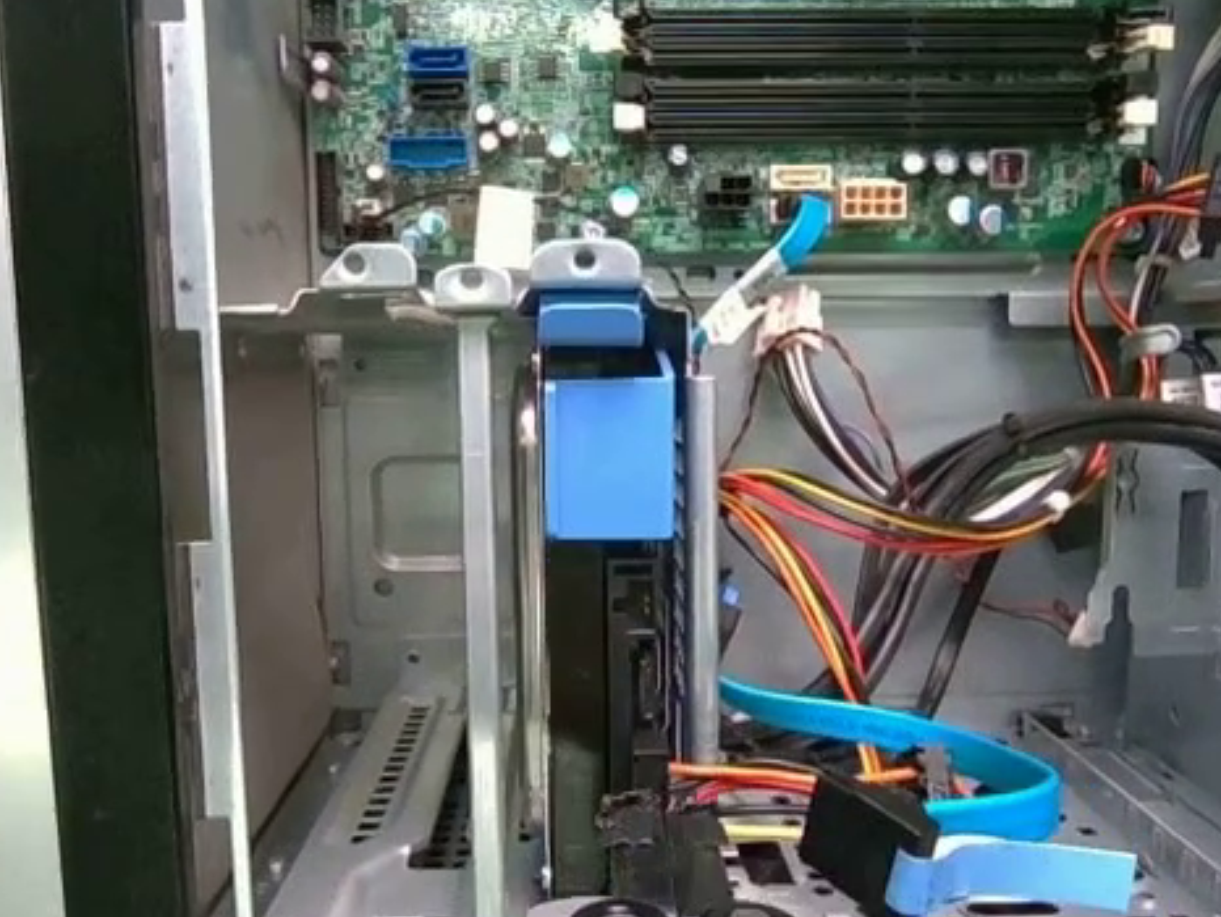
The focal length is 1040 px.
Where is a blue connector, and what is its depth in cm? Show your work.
Position in the image: (431, 150)
Opposite edges: (389, 151), (470, 151)
Size in the image = 470 − 389 = 81 px
Real size ≈ 2.3 cm
Depth = focal length × real size / size in the image = 1040 × 2.3 / 81 = 29.5 cm
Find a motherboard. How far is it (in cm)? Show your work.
Position in the image: (672, 32)
Opposite edges: (305, 47), (1146, 47)
Size in the image = 1146 − 305 = 841 px
Real size ≈ 23.2 cm
Depth = focal length × real size / size in the image = 1040 × 23.2 / 841 = 28.7 cm
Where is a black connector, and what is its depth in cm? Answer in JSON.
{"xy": [858, 826], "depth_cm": 13.6}
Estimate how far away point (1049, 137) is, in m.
0.30
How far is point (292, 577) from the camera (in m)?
0.28
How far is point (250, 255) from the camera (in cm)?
25.0
